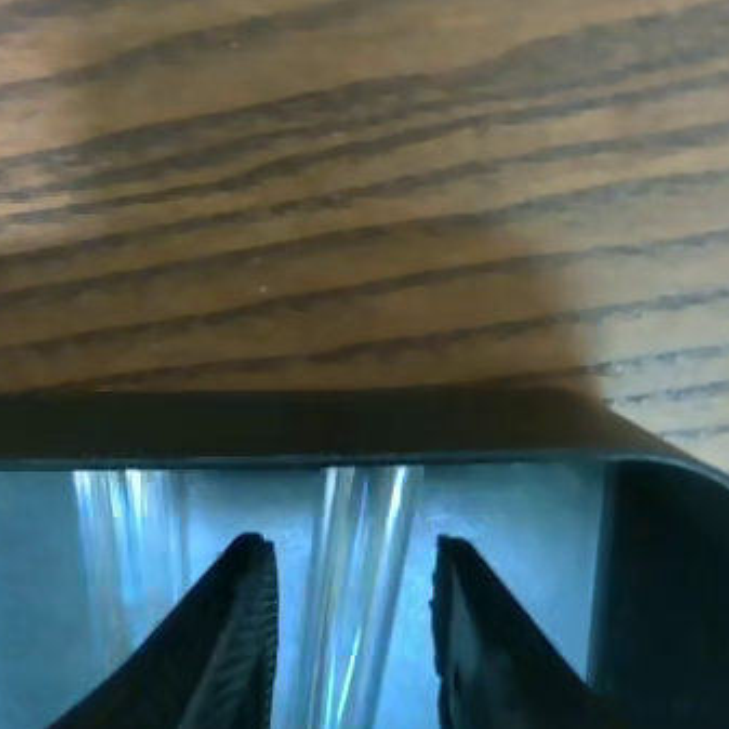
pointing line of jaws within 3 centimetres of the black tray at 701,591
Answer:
No.
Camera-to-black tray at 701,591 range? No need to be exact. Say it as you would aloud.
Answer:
Eleven centimetres.
